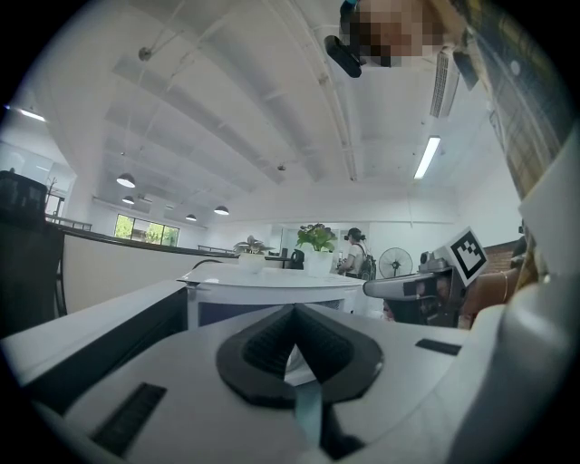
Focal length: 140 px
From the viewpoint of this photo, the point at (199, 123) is 2.12 m away.
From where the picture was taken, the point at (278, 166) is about 2.75 m away.
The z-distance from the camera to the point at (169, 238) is 4.62 m.
